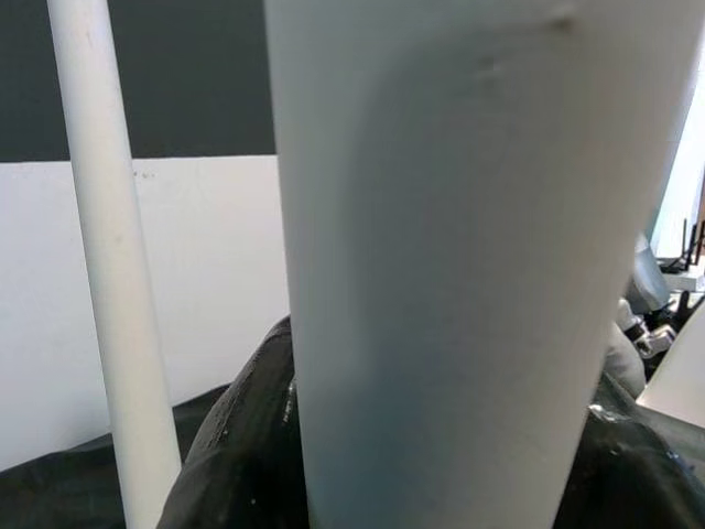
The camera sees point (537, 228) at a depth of 5 cm.
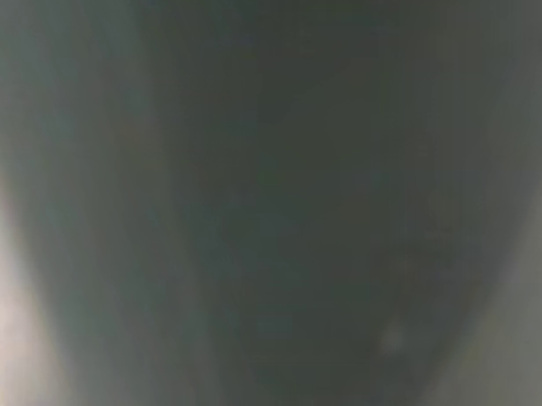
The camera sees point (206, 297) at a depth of 5 cm.
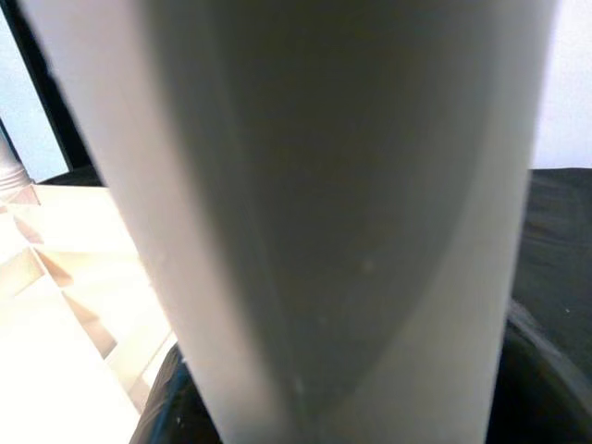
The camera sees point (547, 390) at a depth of 6 cm.
